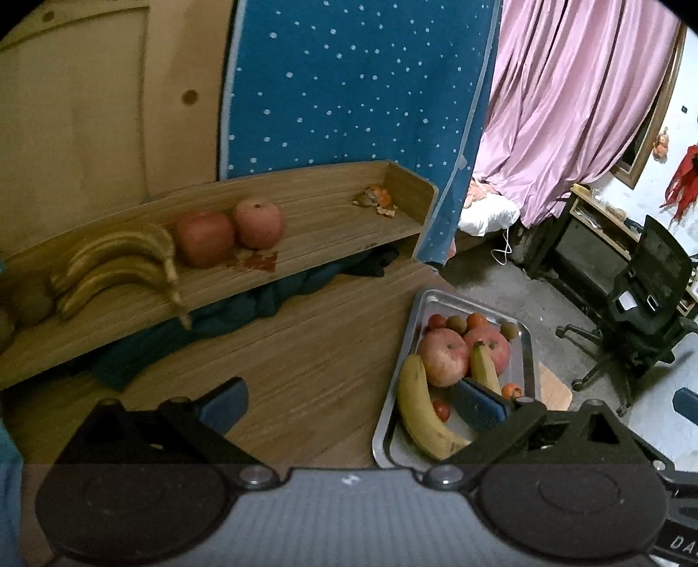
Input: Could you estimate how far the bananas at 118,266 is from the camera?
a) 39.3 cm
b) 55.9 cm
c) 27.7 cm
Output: c
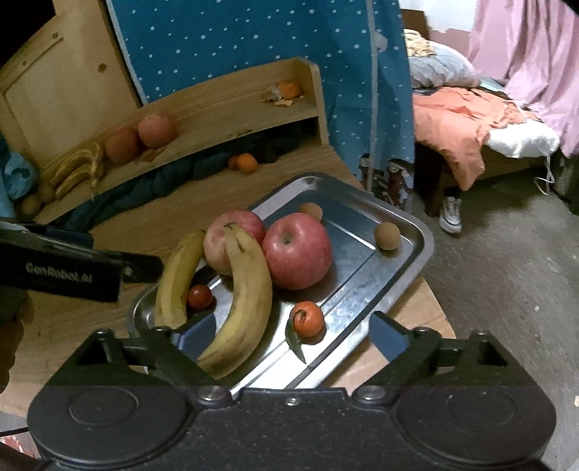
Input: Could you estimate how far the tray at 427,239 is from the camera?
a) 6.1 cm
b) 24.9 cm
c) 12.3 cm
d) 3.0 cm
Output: b
